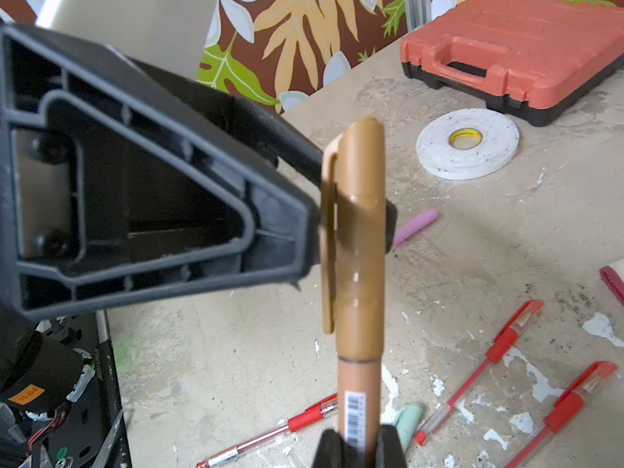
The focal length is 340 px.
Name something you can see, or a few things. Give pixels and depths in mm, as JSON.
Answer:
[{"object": "gold cap", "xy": [356, 204], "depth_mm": 85}, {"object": "pink cap", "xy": [417, 224], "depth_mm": 359}, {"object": "gold pen", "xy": [359, 374], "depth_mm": 84}]

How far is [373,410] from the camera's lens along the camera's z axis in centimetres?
8.3

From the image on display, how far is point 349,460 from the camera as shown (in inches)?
3.11

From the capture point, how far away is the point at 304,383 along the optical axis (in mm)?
304

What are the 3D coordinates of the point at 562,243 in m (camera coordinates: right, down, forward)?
(0.235, 0.008, 0.297)

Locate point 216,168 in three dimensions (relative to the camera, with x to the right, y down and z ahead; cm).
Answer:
(-2.0, -1.3, 7.9)

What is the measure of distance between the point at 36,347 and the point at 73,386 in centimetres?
5.3

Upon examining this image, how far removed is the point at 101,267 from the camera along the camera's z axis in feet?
0.314

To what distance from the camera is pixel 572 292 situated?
26.7cm

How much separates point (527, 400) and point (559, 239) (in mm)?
149

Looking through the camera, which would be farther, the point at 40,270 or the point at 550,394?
the point at 550,394

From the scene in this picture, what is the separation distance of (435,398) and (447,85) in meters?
0.436

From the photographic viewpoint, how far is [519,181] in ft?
1.180

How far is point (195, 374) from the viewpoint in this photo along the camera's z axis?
35.3cm

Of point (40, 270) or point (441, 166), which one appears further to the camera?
point (441, 166)

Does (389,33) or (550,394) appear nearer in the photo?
(550,394)

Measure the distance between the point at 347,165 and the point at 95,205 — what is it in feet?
0.211

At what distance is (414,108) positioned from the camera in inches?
20.10
